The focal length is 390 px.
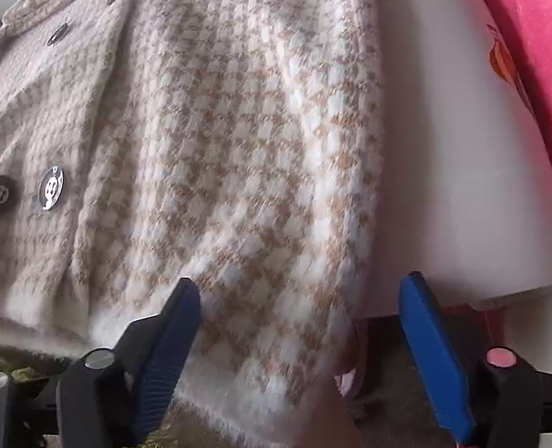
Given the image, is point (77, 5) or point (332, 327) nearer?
point (332, 327)

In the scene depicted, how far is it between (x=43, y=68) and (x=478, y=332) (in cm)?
33.7

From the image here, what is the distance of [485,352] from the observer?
76mm

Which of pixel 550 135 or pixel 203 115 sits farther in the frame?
pixel 203 115

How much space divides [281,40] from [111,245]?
0.424 ft

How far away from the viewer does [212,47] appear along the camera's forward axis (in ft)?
0.645

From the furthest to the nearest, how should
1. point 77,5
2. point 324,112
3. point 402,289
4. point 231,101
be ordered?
point 77,5 > point 231,101 > point 324,112 > point 402,289

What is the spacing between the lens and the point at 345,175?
0.434ft

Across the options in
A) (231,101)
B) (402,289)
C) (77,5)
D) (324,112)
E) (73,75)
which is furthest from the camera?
(77,5)

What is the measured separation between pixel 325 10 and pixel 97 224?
0.157 meters

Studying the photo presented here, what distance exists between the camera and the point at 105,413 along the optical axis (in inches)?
2.55

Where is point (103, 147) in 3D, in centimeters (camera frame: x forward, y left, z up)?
(20.1, 9.8, 4.2)

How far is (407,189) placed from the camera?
0.130 meters

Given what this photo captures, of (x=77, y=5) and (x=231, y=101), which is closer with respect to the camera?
(x=231, y=101)

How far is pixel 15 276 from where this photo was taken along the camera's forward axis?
19.7 centimetres

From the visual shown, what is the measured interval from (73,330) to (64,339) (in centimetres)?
1.1

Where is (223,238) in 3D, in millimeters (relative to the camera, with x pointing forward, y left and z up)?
(149, 20, -6)

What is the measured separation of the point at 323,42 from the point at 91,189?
0.140 metres

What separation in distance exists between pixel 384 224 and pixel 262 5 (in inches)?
5.46

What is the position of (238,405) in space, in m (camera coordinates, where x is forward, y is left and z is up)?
(0.121, 0.013, -0.062)

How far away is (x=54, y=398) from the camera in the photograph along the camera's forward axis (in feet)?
0.235

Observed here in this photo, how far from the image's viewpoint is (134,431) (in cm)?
6.7

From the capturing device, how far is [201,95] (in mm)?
183
